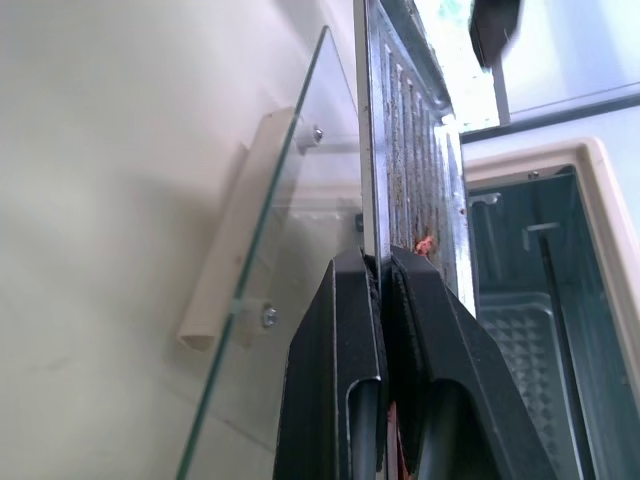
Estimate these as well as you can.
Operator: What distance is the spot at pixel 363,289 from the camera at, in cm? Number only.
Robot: 7.2
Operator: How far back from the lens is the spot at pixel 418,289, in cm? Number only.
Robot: 7.1
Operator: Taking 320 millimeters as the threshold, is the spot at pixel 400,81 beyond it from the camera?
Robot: no
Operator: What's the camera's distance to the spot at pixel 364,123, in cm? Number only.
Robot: 8.8
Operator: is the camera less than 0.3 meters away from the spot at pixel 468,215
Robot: yes
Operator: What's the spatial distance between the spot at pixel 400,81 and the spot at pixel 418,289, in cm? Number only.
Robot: 11.8
